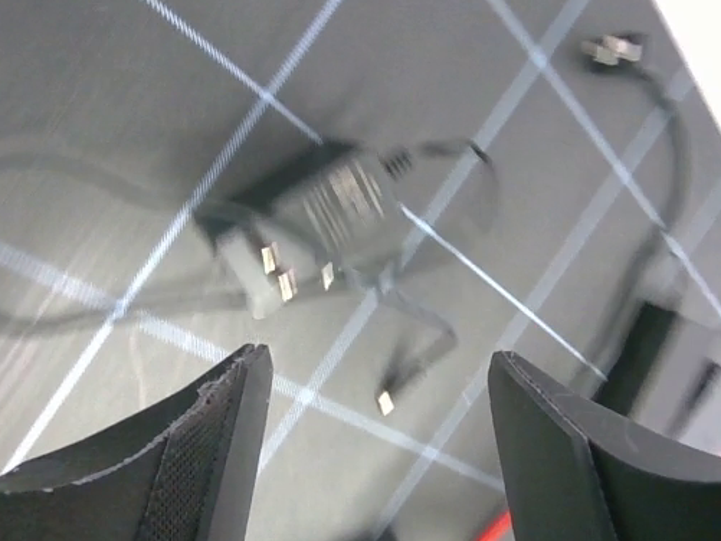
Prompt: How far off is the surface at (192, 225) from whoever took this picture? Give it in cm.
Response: 24.8 centimetres

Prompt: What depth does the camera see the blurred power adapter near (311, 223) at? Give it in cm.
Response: 22.6 centimetres

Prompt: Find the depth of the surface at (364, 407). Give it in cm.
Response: 32.2 centimetres

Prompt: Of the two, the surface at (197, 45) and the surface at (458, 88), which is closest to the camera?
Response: The surface at (197, 45)

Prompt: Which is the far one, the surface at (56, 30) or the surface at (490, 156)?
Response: The surface at (490, 156)

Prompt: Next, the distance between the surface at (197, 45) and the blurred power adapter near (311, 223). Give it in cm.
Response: 8.4 centimetres

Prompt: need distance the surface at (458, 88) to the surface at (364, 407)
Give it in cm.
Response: 18.1 centimetres

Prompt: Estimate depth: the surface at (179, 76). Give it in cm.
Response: 22.9 centimetres

